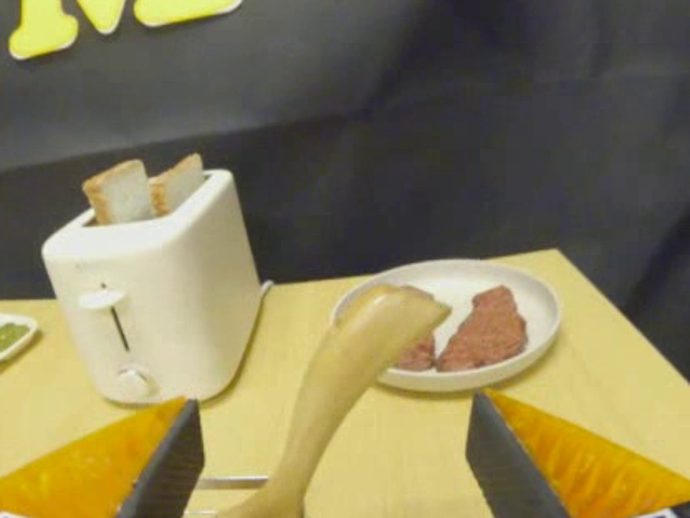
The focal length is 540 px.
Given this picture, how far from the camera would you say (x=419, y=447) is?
0.347 meters

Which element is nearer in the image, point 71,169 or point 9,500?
point 9,500

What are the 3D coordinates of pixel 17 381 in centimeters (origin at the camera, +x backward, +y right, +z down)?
(-45.4, -32.7, 15.1)

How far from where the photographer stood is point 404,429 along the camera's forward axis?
367 mm

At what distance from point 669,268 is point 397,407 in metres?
0.601

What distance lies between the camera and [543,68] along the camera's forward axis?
0.617m

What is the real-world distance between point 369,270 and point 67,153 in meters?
0.459

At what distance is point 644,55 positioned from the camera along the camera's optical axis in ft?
1.974

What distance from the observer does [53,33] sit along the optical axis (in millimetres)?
598

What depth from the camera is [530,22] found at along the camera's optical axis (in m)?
0.593

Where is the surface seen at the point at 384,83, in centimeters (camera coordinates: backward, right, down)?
(-62.7, 5.1, -24.5)

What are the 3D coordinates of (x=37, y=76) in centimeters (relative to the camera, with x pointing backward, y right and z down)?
(-61.0, -42.9, -27.6)

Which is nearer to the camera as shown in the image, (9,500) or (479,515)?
(9,500)

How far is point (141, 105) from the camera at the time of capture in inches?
24.93

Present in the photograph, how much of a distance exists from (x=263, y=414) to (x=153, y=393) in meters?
0.094

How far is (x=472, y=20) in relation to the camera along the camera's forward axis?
0.594m

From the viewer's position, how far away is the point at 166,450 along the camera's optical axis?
0.400 feet

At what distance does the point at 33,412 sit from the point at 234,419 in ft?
0.626

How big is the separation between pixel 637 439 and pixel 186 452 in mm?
307

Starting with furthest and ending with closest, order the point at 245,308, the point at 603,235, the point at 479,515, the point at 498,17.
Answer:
1. the point at 603,235
2. the point at 498,17
3. the point at 245,308
4. the point at 479,515

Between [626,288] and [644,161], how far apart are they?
22.8 cm

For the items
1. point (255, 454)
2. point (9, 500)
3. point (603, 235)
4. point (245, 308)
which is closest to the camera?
point (9, 500)

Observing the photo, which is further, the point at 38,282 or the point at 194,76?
the point at 38,282
